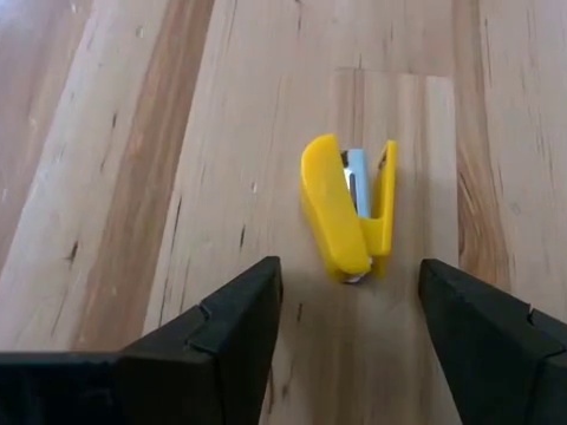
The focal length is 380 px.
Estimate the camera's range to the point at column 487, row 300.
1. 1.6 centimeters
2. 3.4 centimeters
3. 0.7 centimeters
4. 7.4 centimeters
4. 7.4 centimeters
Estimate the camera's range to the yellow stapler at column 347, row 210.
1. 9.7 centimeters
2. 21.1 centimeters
1. 9.7 centimeters
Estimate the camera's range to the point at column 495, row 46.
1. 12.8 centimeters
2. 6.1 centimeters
1. 12.8 centimeters
